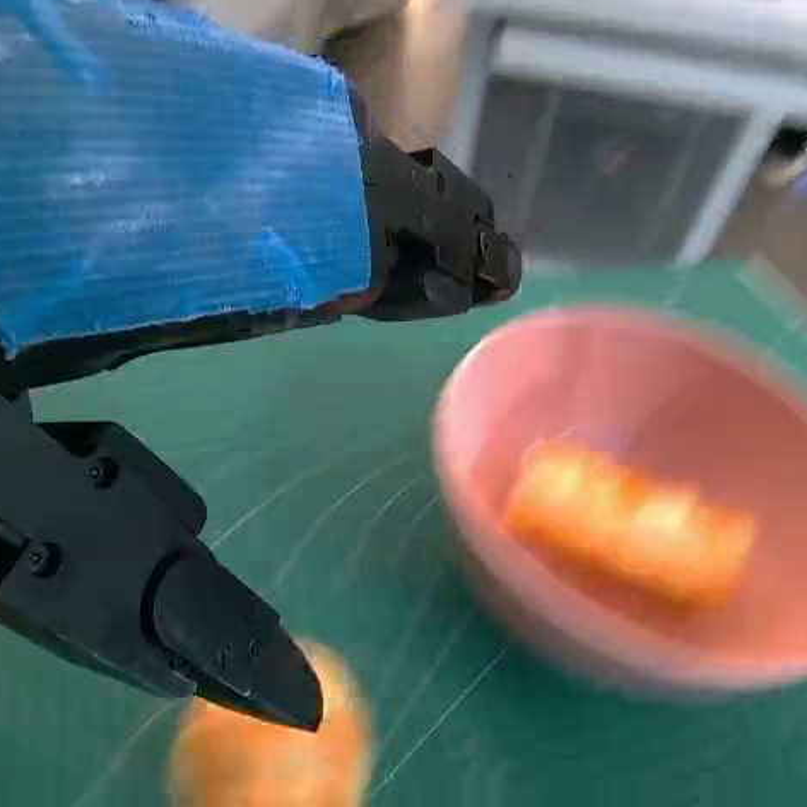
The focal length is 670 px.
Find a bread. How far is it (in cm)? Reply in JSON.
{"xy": [628, 520], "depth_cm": 29.2}
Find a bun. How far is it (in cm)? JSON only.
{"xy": [270, 758], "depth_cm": 23.7}
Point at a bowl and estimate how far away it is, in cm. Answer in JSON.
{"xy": [802, 483], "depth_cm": 32.1}
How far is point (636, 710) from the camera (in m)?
0.312
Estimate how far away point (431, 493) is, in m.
0.390
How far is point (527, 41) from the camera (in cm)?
96.9
